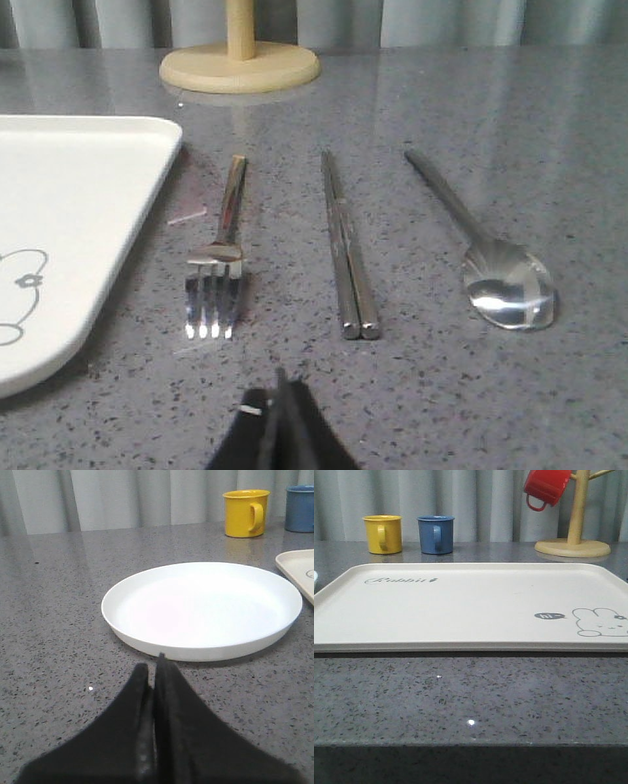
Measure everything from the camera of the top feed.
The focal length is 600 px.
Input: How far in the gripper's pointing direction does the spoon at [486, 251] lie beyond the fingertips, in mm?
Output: around 155mm
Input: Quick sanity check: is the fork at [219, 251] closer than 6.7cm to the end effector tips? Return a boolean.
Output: false
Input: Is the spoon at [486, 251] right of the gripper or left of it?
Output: right
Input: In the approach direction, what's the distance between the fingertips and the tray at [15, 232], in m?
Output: around 0.190m
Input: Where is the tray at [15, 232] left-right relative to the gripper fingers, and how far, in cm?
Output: left 13.0cm
